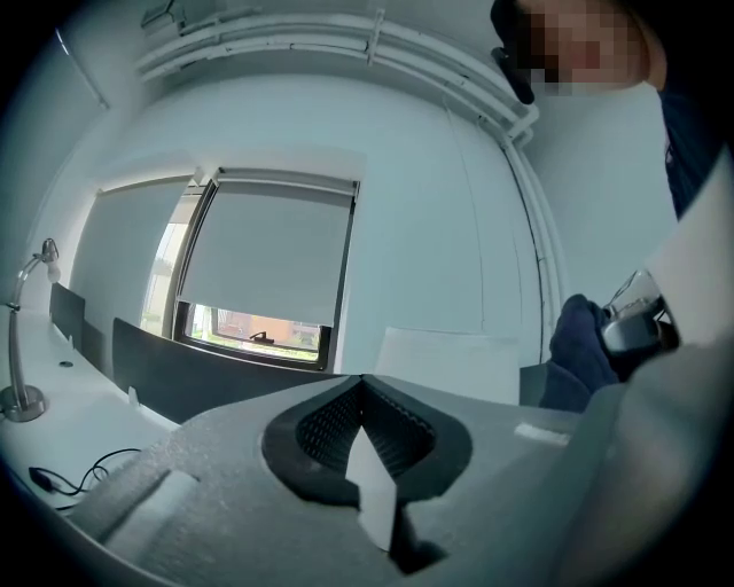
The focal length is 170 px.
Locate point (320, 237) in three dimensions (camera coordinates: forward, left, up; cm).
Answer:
(69.7, 19.3, 22.9)

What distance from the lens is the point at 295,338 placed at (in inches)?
36.88

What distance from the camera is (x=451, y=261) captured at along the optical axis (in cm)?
58.9

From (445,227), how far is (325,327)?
2.093 ft

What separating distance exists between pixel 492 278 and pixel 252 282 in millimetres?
979

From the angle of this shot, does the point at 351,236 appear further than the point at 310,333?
No

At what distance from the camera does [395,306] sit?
0.510 m

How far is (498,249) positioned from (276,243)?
38.57 inches

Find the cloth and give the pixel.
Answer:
[580,350]

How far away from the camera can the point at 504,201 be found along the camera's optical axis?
777 mm

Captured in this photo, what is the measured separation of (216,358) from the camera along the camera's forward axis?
314 mm

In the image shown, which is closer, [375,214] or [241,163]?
[375,214]

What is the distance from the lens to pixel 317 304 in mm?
653

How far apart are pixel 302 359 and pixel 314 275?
0.373 metres

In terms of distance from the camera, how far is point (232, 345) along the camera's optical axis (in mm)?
850

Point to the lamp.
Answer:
[15, 353]

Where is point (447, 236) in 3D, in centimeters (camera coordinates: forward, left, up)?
(60.5, -30.9, 21.1)

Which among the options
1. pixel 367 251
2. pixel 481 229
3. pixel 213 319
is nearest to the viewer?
pixel 367 251

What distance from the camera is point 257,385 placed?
326 millimetres
